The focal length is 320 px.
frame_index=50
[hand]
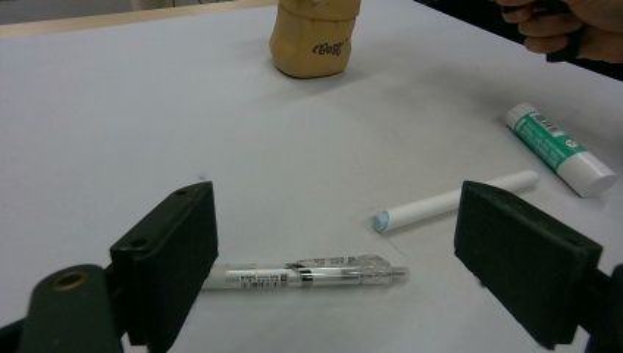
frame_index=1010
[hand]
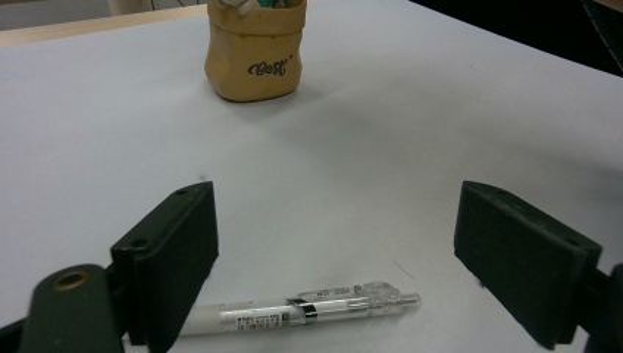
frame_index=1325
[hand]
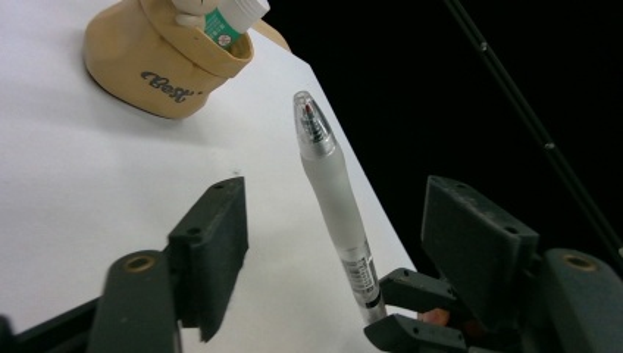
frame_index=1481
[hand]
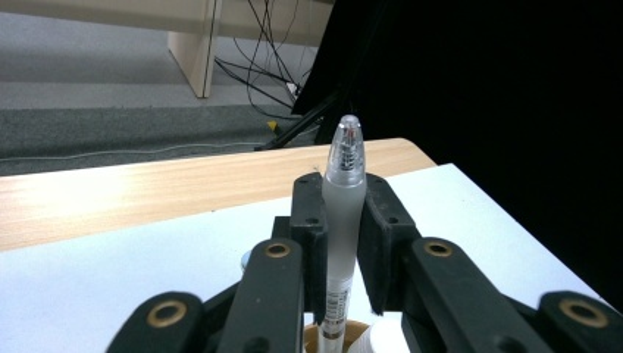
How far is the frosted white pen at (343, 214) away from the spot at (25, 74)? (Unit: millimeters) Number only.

1852

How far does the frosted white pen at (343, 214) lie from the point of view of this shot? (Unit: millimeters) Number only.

92

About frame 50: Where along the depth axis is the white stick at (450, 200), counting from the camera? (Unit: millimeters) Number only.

212

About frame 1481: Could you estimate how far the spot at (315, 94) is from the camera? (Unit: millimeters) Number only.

1512

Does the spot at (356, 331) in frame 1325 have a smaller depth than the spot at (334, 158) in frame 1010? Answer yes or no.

no

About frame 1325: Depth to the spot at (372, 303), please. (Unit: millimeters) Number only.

134

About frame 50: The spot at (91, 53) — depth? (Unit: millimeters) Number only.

313

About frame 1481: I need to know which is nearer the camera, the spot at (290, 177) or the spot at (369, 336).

spot at (369, 336)

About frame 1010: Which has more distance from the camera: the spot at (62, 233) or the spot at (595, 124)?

spot at (595, 124)

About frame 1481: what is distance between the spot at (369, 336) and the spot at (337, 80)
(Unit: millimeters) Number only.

1430

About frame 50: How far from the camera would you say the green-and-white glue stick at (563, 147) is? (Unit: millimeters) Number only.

254

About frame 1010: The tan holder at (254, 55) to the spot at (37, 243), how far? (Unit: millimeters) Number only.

181

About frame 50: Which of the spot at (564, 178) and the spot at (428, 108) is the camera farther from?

spot at (428, 108)

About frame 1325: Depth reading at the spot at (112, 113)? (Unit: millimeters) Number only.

203

